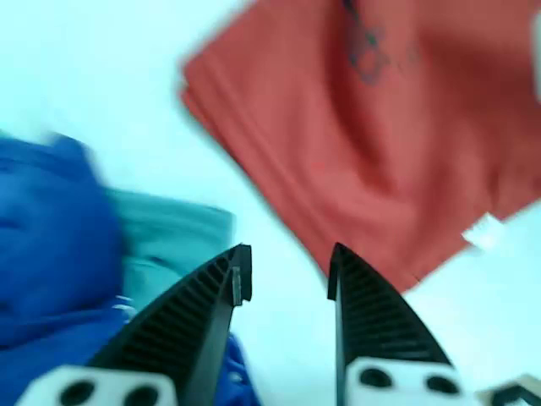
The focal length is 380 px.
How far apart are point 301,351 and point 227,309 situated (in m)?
0.12

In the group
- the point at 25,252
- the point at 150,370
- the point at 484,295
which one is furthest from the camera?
the point at 484,295

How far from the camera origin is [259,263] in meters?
0.21

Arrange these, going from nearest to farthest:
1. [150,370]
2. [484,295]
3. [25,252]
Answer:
[150,370]
[25,252]
[484,295]

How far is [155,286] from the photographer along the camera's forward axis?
20.5cm

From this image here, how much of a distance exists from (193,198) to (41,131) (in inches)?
3.53

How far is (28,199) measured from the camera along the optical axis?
16.7 centimetres

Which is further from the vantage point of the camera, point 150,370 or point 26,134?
point 26,134

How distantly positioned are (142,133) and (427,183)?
14.4 centimetres

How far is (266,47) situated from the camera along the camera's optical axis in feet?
0.58

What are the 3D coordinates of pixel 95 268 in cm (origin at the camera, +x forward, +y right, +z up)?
(18.1, -8.3, -3.1)

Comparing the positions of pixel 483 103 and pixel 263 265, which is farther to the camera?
pixel 263 265

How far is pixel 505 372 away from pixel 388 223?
10.0 centimetres

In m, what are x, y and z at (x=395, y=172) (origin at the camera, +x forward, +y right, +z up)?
(0.183, 0.060, 0.015)

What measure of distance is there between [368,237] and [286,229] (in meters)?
0.04

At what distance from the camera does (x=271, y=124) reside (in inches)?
7.32

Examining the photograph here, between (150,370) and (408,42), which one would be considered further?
(408,42)

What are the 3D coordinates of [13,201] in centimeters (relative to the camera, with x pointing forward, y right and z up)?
(16.8, -11.3, 0.1)

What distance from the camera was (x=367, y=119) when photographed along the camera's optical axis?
0.588 feet

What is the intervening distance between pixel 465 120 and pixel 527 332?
0.366 feet

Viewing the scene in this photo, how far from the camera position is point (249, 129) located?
0.616ft

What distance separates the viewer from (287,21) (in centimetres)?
17.5

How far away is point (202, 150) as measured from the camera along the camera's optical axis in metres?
0.20
